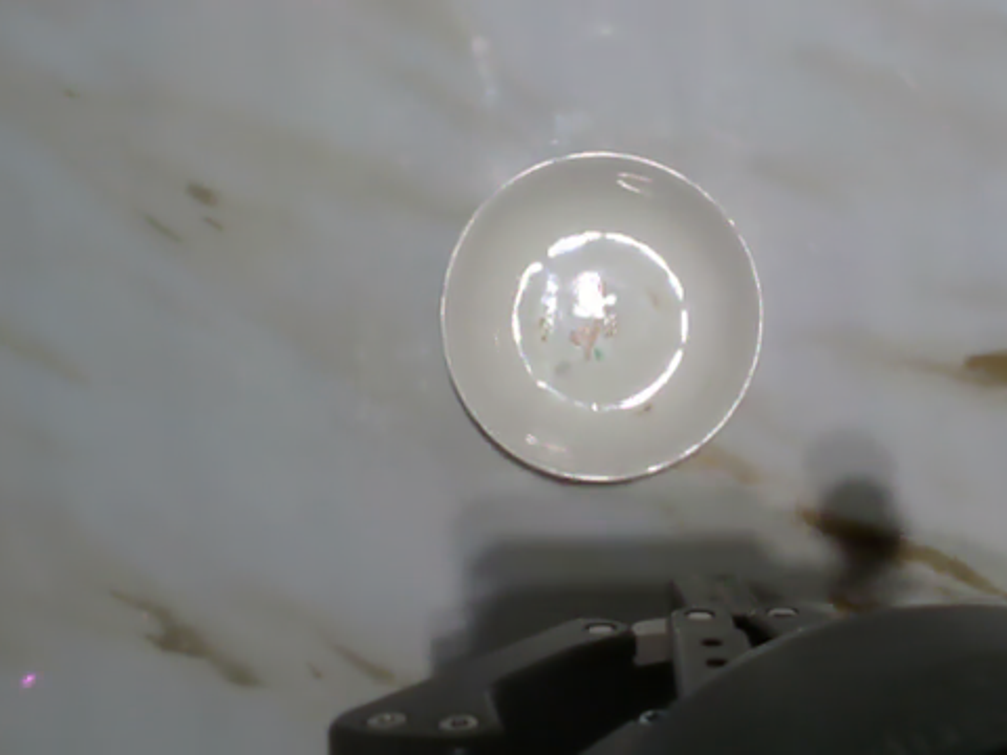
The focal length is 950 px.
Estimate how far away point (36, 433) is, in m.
0.313
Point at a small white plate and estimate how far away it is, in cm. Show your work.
Position in the image: (603, 317)
Edges: (601, 154), (601, 481)
Span in the image = 481 - 154 = 327 px
Physical span ~ 10.5 cm
Distance = focal length * physical span / span in the image = 950 * 10.5 / 327 = 30.5 cm
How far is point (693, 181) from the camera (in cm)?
31.7
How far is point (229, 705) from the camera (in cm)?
31.0
